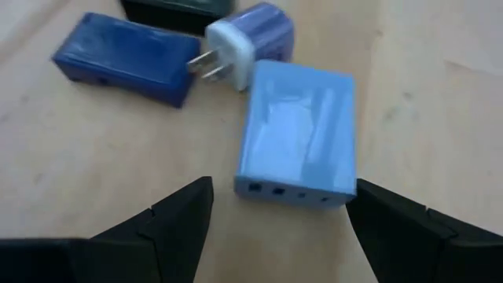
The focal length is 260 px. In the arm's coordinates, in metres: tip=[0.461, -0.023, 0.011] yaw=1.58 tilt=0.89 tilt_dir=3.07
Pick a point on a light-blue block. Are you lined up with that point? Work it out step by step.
Light-blue block: at (299, 134)
Spot straight below the gripper: (277, 186)
Error right in the picture: about 0.004 m
Error up in the picture: about 0.011 m
Picture right, in the arm's axes = (cos(yaw), sin(yaw)) = (cos(1.58), sin(1.58)) = (-0.009, 1.000)
Picture up, in the arm's axes = (-sin(yaw), cos(yaw)) = (-1.000, -0.009)
Move = error right * picture right + error up * picture up = 0.004 * (-0.009, 1.000) + 0.011 * (-1.000, -0.009) = (-0.011, 0.004) m
Goal = tip + move = (0.461, -0.023) + (-0.011, 0.004) = (0.450, -0.019) m
Distance to move = sqrt((-0.011)^2 + 0.004^2) = 0.012 m
Lined up (within 0.02 m)? 0.012 < 0.02, so yes
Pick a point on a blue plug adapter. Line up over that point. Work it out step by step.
Blue plug adapter: at (250, 35)
Spot straight below the gripper: (277, 186)
Error right in the picture: about -0.014 m
Error up in the picture: about 0.058 m
Picture right, in the arm's axes = (cos(yaw), sin(yaw)) = (cos(1.58), sin(1.58)) = (-0.009, 1.000)
Picture up, in the arm's axes = (-sin(yaw), cos(yaw)) = (-1.000, -0.009)
Move = error right * picture right + error up * picture up = -0.014 * (-0.009, 1.000) + 0.058 * (-1.000, -0.009) = (-0.058, -0.015) m
Goal = tip + move = (0.461, -0.023) + (-0.058, -0.015) = (0.403, -0.038) m
Distance to move = sqrt((-0.058)^2 + (-0.015)^2) = 0.060 m
Lined up already (within 0.02 m)? 0.060 >= 0.02, so no
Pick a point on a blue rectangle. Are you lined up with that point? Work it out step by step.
Blue rectangle: at (126, 55)
Spot straight below the gripper: (277, 186)
Error right in the picture: about -0.070 m
Error up in the picture: about 0.056 m
Picture right, in the arm's axes = (cos(yaw), sin(yaw)) = (cos(1.58), sin(1.58)) = (-0.009, 1.000)
Picture up, in the arm's axes = (-sin(yaw), cos(yaw)) = (-1.000, -0.009)
Move = error right * picture right + error up * picture up = -0.070 * (-0.009, 1.000) + 0.056 * (-1.000, -0.009) = (-0.055, -0.071) m
Goal = tip + move = (0.461, -0.023) + (-0.055, -0.071) = (0.406, -0.094) m
Distance to move = sqrt((-0.055)^2 + (-0.071)^2) = 0.090 m
Lined up (within 0.02 m)? 0.090 >= 0.02, so no
